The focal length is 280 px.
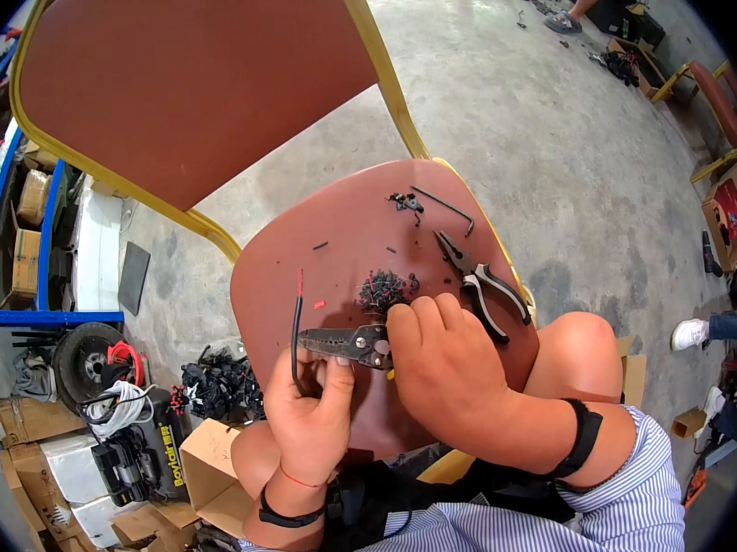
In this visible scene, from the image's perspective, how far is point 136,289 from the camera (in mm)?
1034

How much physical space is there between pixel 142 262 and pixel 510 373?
1.46 meters

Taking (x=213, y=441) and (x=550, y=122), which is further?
(x=550, y=122)

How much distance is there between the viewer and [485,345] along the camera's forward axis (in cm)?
20.6

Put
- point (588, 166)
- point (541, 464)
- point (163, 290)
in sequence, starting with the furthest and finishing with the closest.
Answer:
point (163, 290) → point (588, 166) → point (541, 464)

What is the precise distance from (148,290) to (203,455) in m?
0.86

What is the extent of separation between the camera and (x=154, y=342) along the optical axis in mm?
1000

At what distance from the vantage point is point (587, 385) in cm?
21.7

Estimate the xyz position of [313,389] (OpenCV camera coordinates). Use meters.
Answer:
(-0.050, 0.105, 0.243)

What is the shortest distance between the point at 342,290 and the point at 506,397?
0.782 feet

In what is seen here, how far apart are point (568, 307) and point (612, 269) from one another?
22.7 centimetres

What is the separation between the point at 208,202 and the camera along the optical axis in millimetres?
975

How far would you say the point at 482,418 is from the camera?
18.0cm

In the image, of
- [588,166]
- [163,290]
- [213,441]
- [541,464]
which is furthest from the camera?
[163,290]

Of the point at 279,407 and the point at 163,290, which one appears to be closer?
the point at 279,407

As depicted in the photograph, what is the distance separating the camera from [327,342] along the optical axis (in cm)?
21.8

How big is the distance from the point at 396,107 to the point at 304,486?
47.5 cm

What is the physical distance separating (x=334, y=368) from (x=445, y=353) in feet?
0.28

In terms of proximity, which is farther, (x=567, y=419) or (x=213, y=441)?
(x=213, y=441)

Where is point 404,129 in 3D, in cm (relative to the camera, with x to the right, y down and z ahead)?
(5.8, -22.8, 39.6)

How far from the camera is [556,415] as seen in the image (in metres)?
0.18

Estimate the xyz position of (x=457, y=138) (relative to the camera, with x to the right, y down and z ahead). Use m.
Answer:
(0.288, -0.438, 0.793)

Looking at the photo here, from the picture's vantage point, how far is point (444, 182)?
0.35 m
